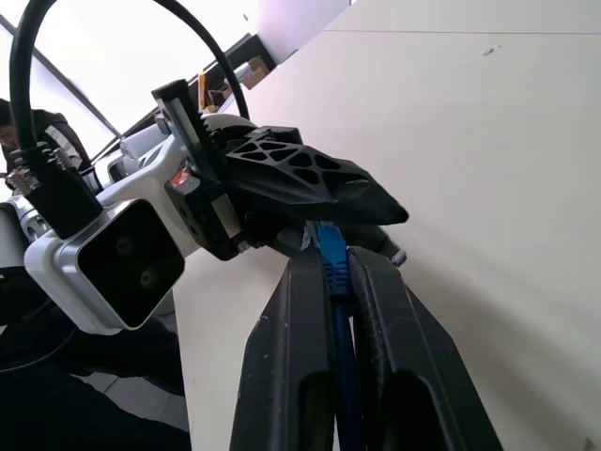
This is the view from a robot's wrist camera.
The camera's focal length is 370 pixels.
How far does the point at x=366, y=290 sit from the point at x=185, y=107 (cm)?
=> 10.4 centimetres
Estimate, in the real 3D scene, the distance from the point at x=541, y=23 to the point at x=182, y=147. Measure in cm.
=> 30.3 centimetres
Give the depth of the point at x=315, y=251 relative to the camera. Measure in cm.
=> 8.6 centimetres
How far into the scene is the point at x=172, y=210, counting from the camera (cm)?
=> 16.8 centimetres
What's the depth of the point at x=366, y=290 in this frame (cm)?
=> 7.2 centimetres
